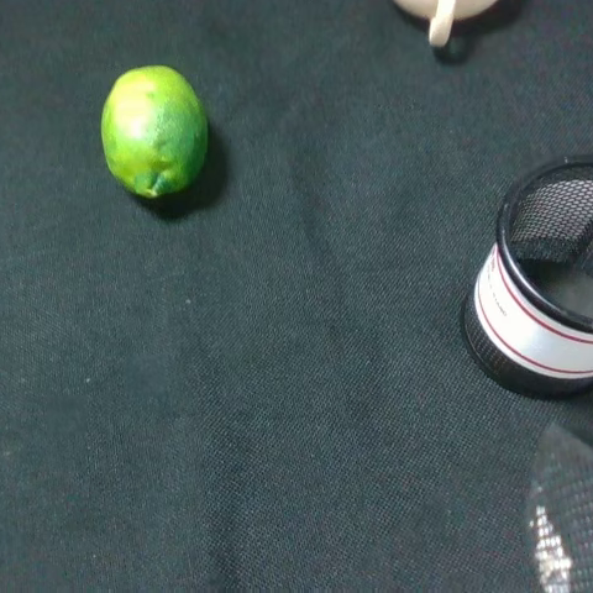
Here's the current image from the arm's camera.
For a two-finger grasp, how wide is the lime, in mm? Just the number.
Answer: 63
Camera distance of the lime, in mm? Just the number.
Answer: 421
